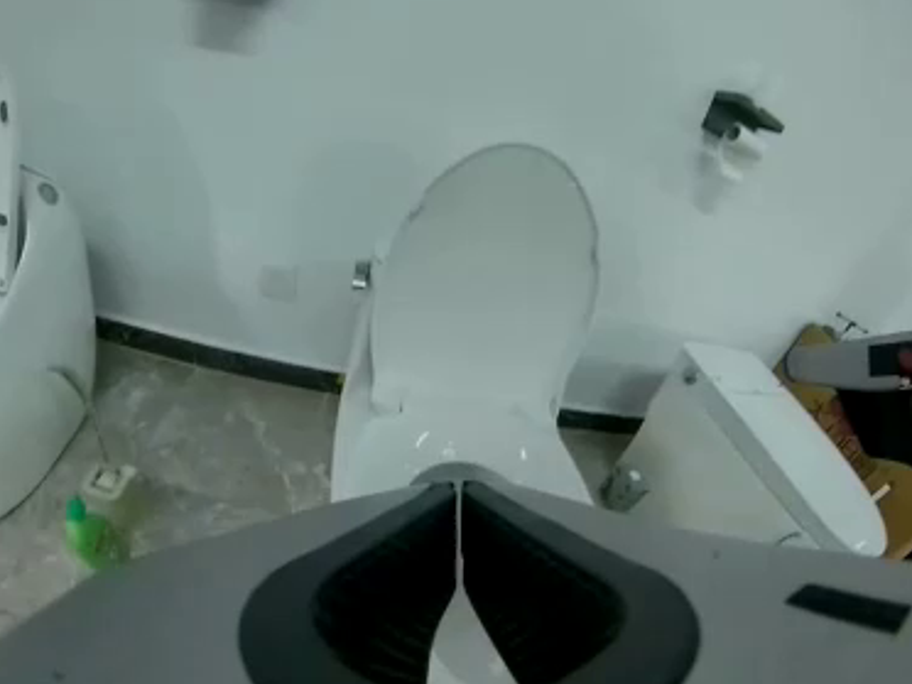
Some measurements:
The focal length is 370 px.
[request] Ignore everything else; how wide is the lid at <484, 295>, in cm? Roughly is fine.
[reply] My estimate is 34 cm.
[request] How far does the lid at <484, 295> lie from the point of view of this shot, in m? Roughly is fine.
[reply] 0.56 m, roughly.
